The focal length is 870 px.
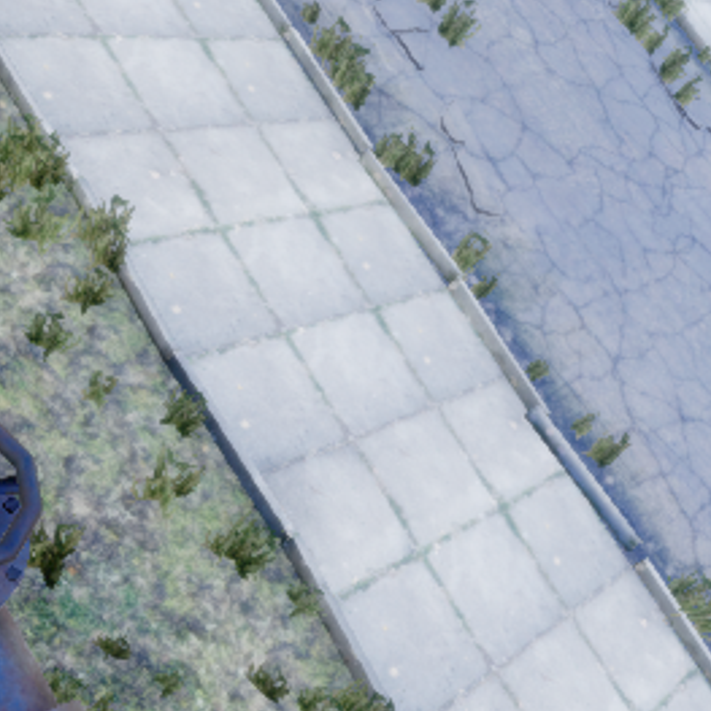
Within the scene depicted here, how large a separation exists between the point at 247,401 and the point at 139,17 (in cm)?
385

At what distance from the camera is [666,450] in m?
8.56

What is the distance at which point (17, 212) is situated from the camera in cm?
576

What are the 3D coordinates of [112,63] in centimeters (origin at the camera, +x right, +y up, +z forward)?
(-200, 232, 751)

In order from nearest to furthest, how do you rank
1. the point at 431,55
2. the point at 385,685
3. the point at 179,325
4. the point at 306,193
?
the point at 385,685, the point at 179,325, the point at 306,193, the point at 431,55

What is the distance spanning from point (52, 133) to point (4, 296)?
4.10 ft

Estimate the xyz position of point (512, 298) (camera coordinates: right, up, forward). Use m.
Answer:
(1.52, 0.49, 8.61)

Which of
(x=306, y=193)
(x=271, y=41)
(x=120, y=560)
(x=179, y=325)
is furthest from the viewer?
(x=271, y=41)

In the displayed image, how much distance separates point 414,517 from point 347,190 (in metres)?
3.27

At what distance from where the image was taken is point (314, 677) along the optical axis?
17.2 feet

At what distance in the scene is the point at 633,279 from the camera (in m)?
10.0

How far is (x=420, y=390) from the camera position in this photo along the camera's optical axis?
722 centimetres

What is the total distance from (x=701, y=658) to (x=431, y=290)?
396 centimetres

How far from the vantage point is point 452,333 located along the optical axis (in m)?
7.85

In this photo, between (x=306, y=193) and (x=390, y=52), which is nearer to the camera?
(x=306, y=193)

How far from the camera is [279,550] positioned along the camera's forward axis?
5649 mm

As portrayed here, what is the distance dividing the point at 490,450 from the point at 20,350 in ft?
12.4

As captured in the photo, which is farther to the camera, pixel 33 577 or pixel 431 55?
pixel 431 55

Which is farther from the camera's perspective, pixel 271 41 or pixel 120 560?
pixel 271 41

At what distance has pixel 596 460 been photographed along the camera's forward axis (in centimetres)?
789

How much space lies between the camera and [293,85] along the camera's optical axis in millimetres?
8665

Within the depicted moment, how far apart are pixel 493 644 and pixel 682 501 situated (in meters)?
3.10

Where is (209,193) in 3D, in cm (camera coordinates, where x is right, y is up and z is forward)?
(-118, 125, 724)
